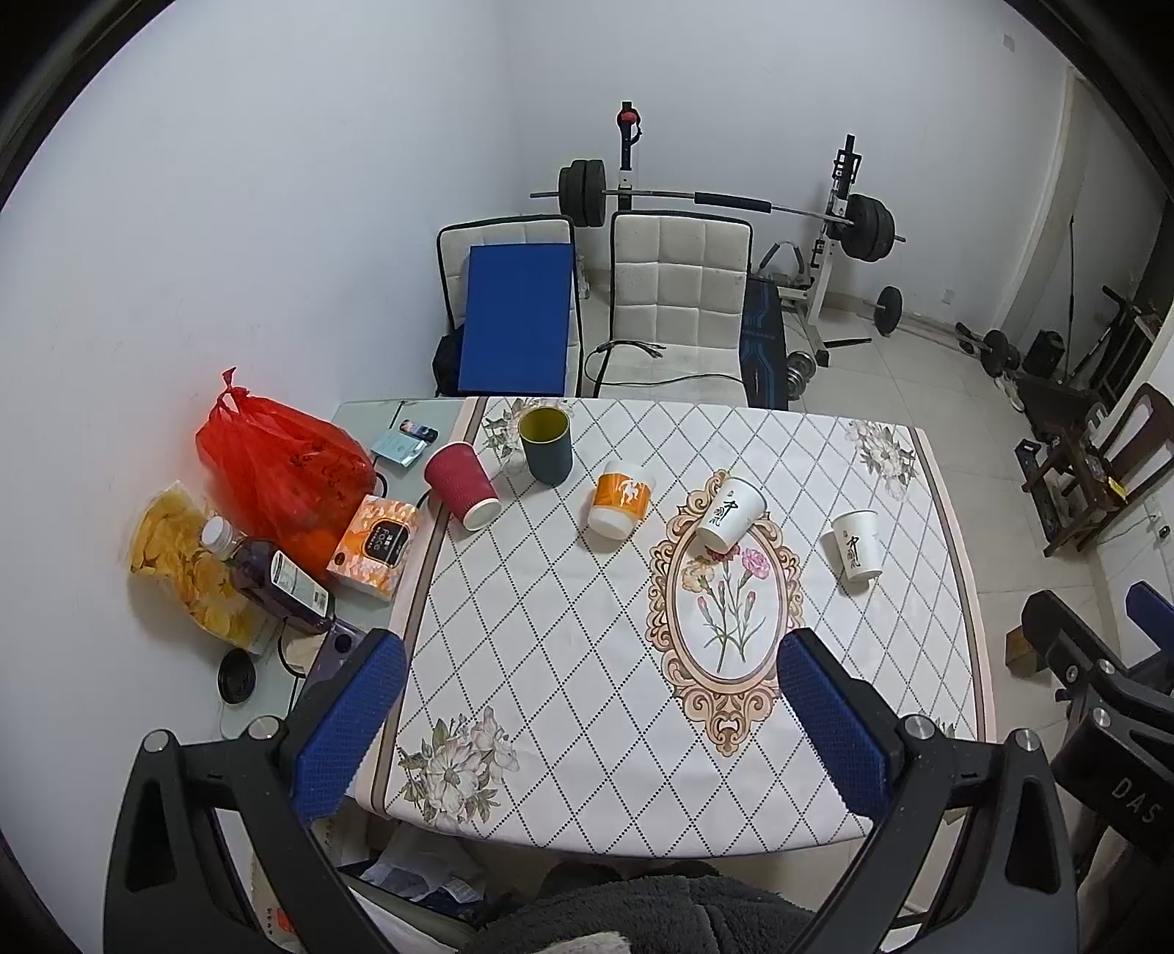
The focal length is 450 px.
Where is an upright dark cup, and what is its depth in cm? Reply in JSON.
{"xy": [545, 445], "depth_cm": 57.9}
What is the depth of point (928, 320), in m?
2.030
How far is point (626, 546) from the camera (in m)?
0.599
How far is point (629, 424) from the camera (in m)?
0.719
